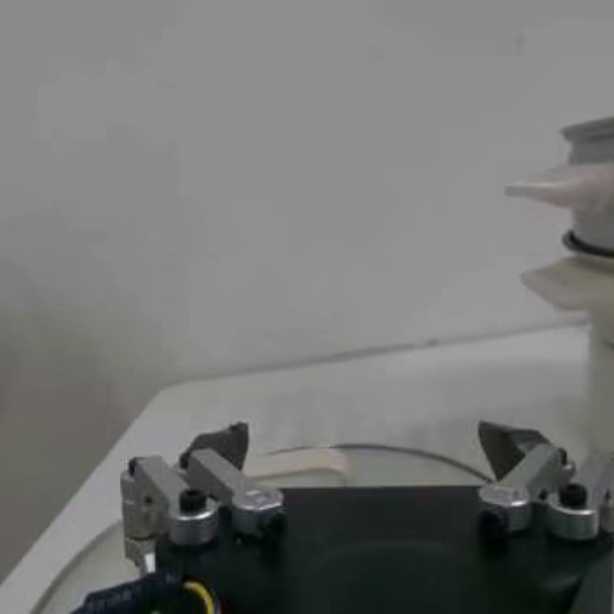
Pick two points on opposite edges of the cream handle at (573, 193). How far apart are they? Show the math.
True span ≈ 2.4 cm
Opposite edges: (572, 166), (575, 210)
Apparent span = √((575 - 572)² + (210 - 166)²) = 44 px
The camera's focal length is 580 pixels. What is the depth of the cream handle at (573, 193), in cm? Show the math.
Depth = focal length · true span / apparent span = 580 · 2.4 / 44 = 31.6 cm
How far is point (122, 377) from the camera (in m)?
0.693
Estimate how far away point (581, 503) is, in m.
0.153
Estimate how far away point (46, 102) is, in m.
0.627
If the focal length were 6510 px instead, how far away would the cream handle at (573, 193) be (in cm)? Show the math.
Depth = focal length · true span / apparent span = 6510 · 2.4 / 44 = 355.1 cm
